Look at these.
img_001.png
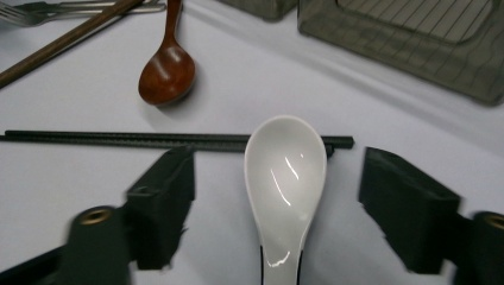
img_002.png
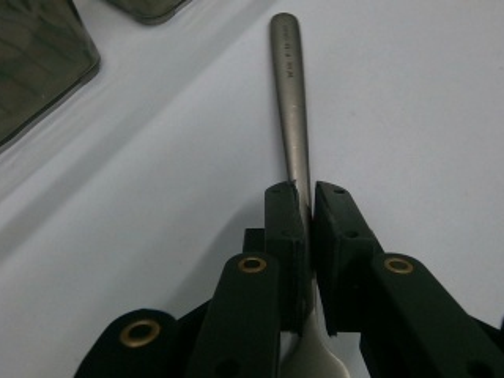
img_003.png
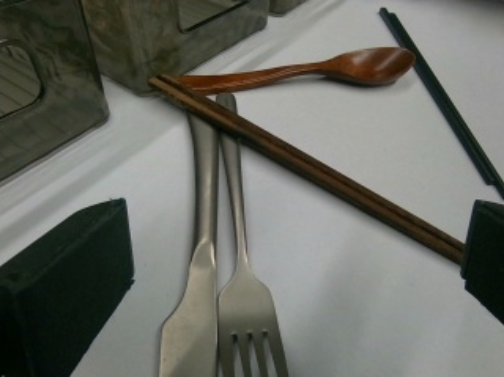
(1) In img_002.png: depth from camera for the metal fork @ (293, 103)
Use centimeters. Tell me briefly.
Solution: Looks like 12.9 centimeters.
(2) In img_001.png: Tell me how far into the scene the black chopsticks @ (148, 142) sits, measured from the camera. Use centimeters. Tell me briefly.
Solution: Its depth is about 16.7 centimeters.
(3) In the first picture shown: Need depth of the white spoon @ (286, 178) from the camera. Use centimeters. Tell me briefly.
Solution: Estimated at 13.4 centimeters.
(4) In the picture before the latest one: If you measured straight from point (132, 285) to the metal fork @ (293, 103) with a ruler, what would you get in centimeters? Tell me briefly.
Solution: Roughly 8.4 centimeters in a straight line.
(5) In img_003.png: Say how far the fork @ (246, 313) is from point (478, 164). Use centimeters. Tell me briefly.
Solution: Close to 17.4 centimeters.
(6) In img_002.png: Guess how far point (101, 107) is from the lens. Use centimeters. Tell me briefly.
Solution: Point (101, 107) sits about 13.4 centimeters away.
